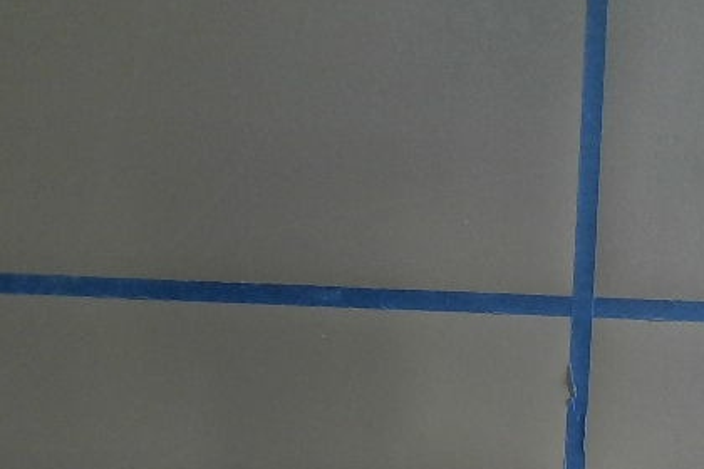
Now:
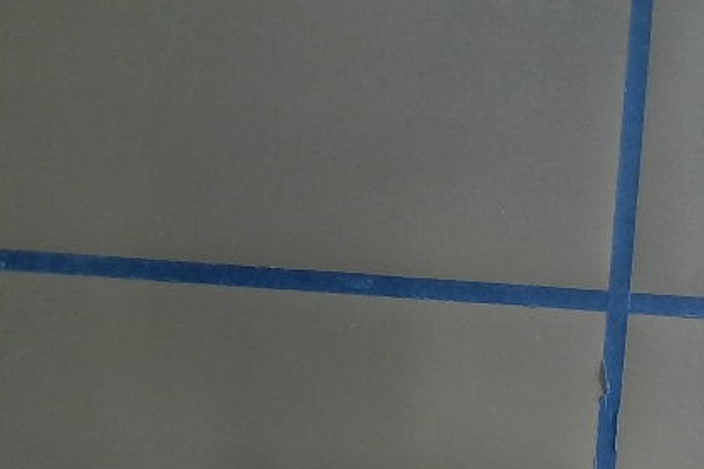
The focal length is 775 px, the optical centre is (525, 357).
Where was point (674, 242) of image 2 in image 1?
[635, 246]
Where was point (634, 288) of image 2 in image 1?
[597, 293]
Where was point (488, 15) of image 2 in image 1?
[447, 31]
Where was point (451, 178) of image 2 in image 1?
[415, 190]
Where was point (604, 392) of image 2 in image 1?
[571, 395]
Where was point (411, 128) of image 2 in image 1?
[375, 142]
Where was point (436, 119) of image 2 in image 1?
[399, 134]
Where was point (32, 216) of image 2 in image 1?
[7, 239]
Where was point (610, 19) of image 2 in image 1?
[566, 31]
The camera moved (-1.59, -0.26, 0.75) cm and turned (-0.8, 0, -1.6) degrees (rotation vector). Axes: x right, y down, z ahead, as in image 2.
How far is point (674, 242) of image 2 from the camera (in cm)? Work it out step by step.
Same point in image 1: (635, 246)
Lens distortion: small
Without the rotation = (635, 246) rotated by (0.8, 0, 1.6) degrees = (638, 238)
Parallax in x = 638 - 674 = -36 px
Pixels from centre = 638 - 525 = 113 px
Depth = (focal length · move right - pixels from centre · move ahead) / parallax = (775 · (-1.59) - 113 · 0.75) / (-36) = (-1232.25 - 84.75) / (-36) = -1317 / (-36) = 36.6 cm
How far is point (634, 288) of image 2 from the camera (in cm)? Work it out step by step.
Same point in image 1: (597, 293)
Lens distortion: small
Without the rotation = (597, 293) rotated by (0.8, 0, 1.6) degrees = (599, 284)
Parallax in x = 599 - 634 = -35 px
Pixels from centre = 599 - 525 = 74 px
Depth = (focal length · move right - pixels from centre · move ahead) / parallax = (775 · (-1.59) - 74 · 0.75) / (-35) = (-1232.25 - 55.5) / (-35) = -1287.75 / (-35) = 36.8 cm
